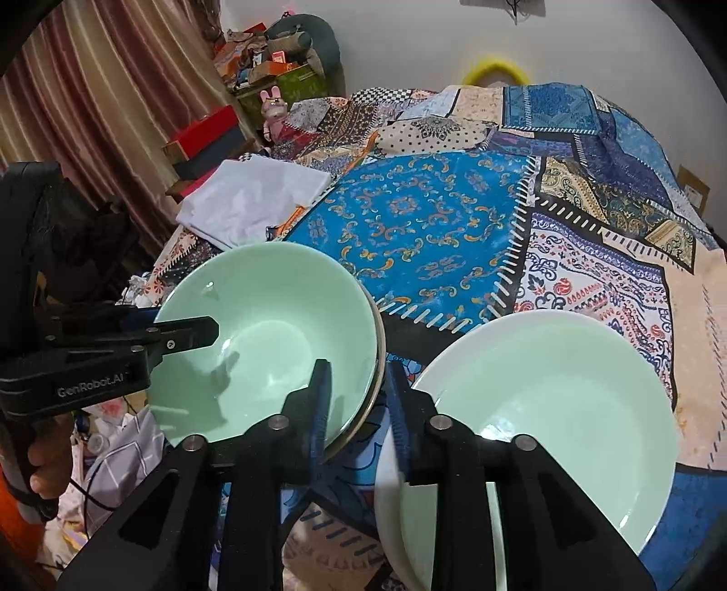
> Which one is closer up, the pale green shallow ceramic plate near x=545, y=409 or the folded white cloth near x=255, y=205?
The pale green shallow ceramic plate
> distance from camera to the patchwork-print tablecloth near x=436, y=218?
Approximately 26.4 centimeters
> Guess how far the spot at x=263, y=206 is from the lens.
Approximately 61.9 centimeters
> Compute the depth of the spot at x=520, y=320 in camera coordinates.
Approximately 15.1 centimeters
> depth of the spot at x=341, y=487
Approximately 14.5 centimeters
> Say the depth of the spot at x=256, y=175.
Approximately 65.8 centimeters
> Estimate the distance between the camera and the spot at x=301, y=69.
Approximately 112.4 centimeters
